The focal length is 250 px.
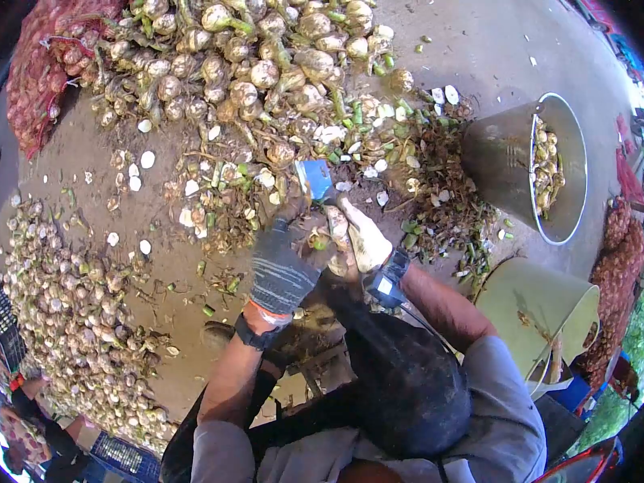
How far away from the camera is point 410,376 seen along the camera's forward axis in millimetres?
199

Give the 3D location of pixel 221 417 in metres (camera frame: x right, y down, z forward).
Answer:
(-0.148, 0.265, 0.280)

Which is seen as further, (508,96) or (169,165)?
(508,96)

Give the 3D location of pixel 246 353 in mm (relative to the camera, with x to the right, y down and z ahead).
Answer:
(-106, 159, 315)

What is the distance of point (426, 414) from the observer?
16.7 centimetres

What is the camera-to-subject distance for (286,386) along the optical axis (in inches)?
29.02

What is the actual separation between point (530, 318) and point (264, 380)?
722 millimetres

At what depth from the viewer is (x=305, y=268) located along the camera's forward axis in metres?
0.32

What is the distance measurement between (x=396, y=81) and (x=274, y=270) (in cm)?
49.3

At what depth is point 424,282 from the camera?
0.38 meters

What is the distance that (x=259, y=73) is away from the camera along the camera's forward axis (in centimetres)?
36.9

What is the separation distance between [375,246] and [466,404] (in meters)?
0.27

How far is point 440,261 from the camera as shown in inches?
25.97

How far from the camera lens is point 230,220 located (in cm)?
55.3

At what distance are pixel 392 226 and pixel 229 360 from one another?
48.0cm

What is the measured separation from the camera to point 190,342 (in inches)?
25.13

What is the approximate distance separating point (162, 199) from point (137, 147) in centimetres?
16.1

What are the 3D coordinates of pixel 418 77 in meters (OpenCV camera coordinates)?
(0.256, -0.427, 0.507)

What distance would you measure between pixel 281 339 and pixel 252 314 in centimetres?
38.1
